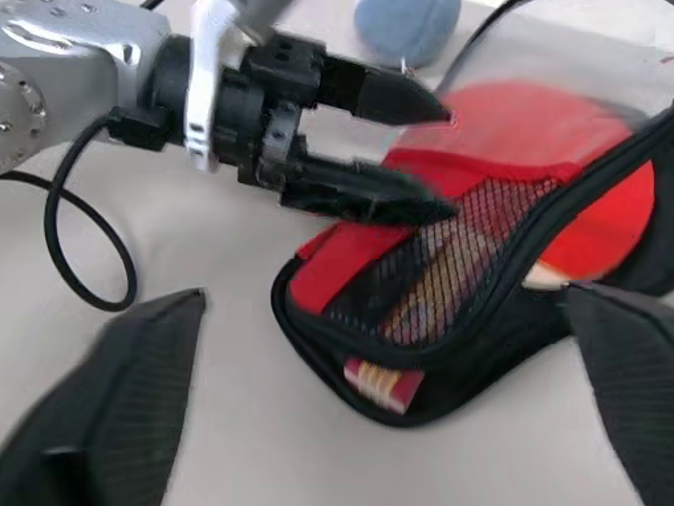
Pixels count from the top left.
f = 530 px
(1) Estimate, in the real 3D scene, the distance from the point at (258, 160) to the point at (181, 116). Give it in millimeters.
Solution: 42 mm.
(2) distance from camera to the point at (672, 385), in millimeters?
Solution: 71 mm.
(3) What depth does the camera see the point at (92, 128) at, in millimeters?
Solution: 237 mm.
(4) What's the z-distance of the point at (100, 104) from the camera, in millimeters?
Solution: 234 mm.
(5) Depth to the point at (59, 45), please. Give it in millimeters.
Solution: 214 mm.
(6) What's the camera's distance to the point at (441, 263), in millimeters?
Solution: 251 mm.
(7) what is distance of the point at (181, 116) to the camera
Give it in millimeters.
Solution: 241 mm.
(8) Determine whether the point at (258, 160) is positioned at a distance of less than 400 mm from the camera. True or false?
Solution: True.
